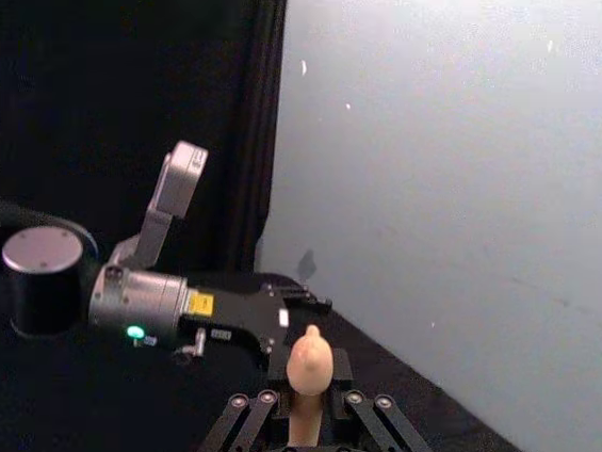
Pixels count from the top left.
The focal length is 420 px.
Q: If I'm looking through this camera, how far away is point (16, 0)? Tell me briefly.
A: Looks like 28.5 in.
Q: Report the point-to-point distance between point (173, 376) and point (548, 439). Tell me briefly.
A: About 16.7 in, straight-line.
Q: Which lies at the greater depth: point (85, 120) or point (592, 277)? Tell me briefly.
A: Farther: point (85, 120)
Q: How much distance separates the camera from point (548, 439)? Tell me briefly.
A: Close to 17.9 in.
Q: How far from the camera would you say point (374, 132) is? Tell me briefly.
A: It's roughly 27.6 in from the lens.
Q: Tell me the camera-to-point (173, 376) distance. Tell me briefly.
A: That's 19.5 in.
